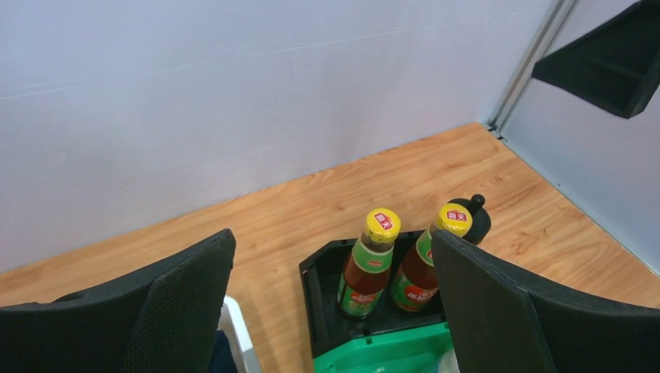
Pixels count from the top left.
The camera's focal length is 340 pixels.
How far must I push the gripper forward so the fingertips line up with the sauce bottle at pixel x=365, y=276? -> 7.4 cm
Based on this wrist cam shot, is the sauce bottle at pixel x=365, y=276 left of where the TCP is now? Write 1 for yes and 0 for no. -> 0
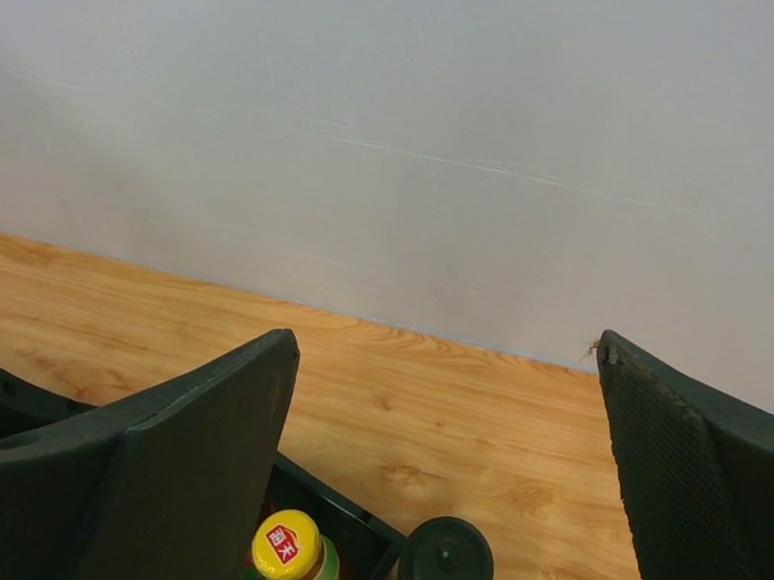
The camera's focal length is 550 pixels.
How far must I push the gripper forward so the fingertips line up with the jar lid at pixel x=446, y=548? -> 1.0 cm
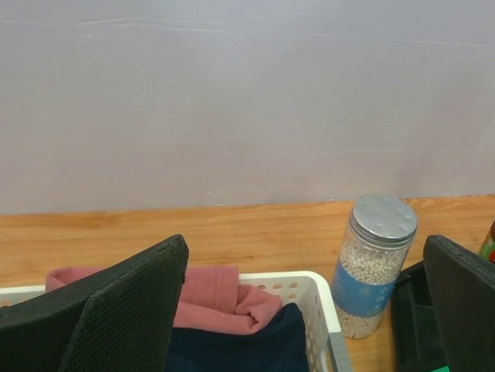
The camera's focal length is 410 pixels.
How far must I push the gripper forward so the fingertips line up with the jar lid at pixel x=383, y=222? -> 11.7 cm
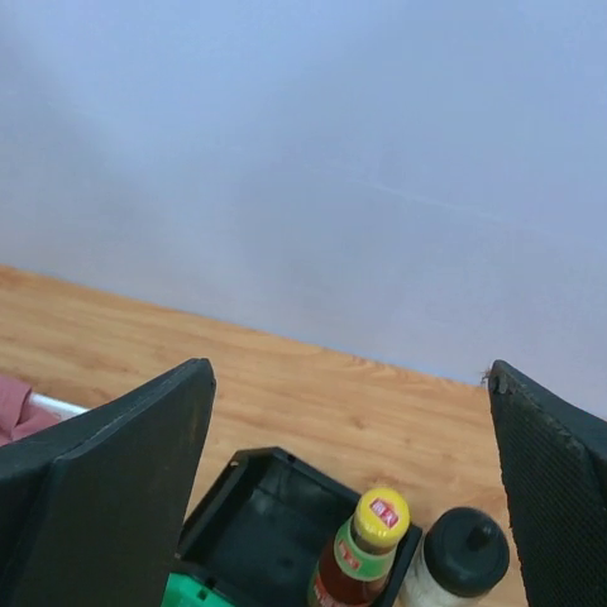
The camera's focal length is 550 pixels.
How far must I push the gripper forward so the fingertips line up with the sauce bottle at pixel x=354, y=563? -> 1.6 cm
